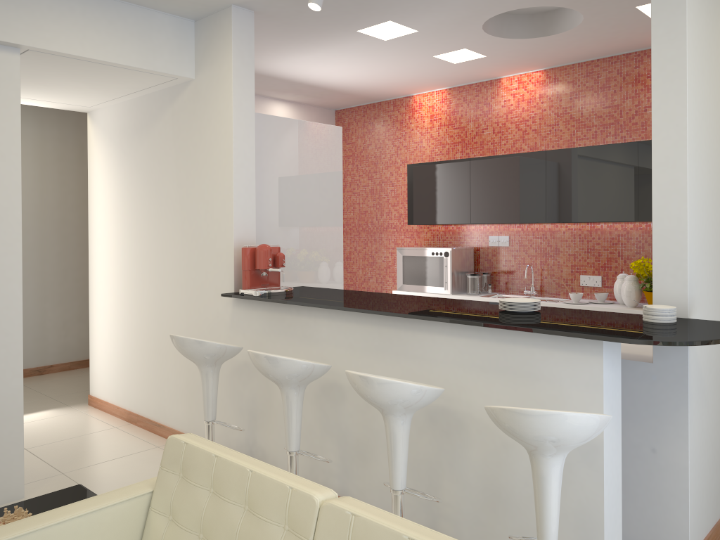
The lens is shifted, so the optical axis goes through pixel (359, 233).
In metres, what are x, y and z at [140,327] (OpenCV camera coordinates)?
(-1.84, 0.79, 5.20)

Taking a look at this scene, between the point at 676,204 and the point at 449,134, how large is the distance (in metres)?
4.02

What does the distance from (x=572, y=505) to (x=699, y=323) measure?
0.96 meters

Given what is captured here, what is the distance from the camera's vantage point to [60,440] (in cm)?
489

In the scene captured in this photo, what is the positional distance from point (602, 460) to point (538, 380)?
15.8 inches

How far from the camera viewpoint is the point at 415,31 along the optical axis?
16.1 ft

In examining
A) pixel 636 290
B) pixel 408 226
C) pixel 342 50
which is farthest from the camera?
pixel 408 226

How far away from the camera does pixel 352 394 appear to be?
11.5ft

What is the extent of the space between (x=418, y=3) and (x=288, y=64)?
188 cm

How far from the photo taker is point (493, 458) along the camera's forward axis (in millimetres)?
2894

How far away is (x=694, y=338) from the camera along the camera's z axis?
93.1 inches

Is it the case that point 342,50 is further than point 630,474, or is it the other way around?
point 342,50

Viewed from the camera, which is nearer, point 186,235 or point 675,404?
point 675,404

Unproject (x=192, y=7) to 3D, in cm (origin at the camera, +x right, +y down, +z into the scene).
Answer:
(-117, -157, 434)

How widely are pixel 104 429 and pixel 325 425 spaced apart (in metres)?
2.48

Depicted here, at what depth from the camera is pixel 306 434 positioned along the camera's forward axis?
3790mm

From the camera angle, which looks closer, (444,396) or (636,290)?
(444,396)

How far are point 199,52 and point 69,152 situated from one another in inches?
144

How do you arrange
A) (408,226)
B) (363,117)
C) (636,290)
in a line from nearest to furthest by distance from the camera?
(636,290) < (408,226) < (363,117)

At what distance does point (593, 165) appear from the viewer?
536 cm

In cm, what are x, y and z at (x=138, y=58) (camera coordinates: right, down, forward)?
(-153, -120, 428)

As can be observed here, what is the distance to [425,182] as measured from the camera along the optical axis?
660cm

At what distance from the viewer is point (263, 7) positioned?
14.3 ft
